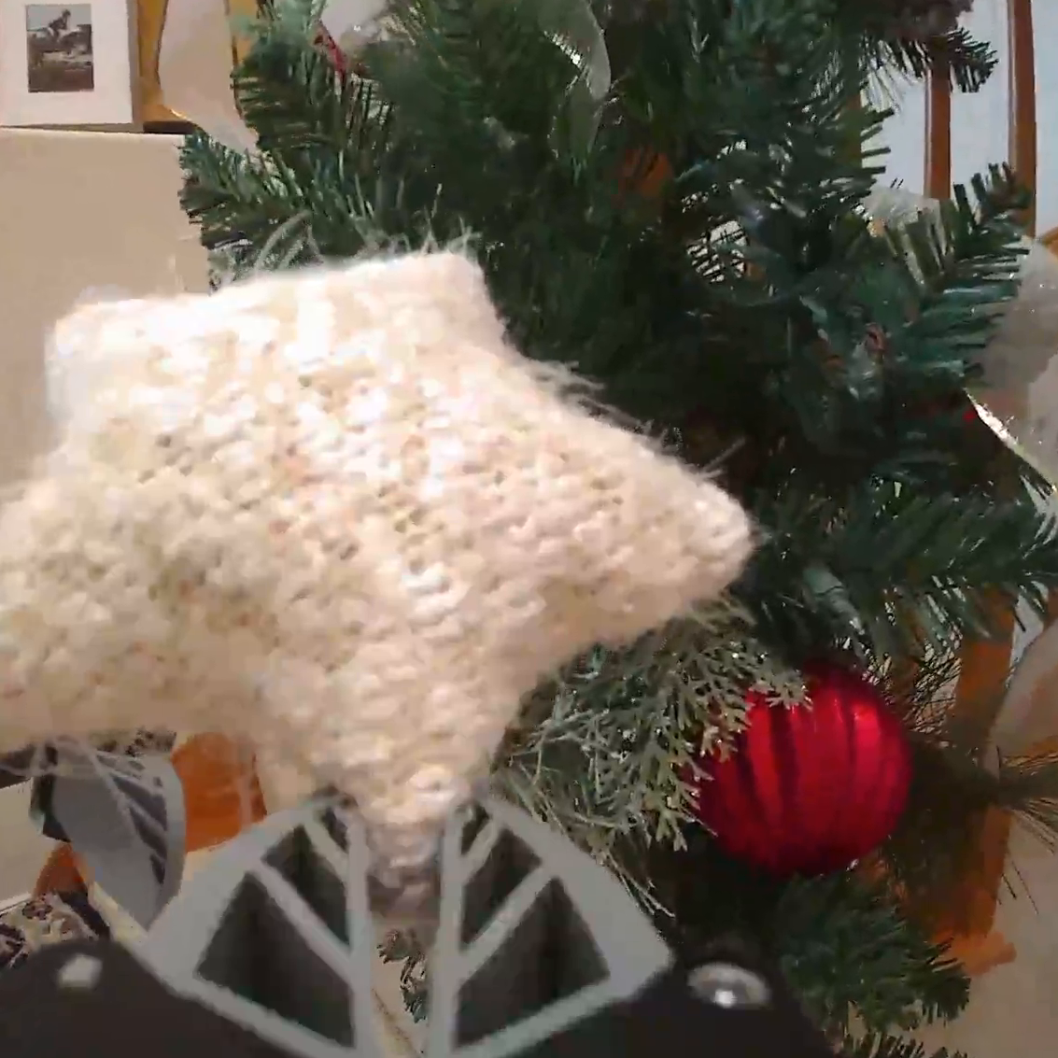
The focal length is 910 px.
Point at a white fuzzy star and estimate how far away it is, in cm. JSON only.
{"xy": [320, 524], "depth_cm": 11.6}
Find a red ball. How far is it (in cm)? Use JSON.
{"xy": [811, 781], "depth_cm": 28.2}
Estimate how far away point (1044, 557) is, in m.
0.256
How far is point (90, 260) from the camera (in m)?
1.526
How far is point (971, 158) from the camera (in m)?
0.738
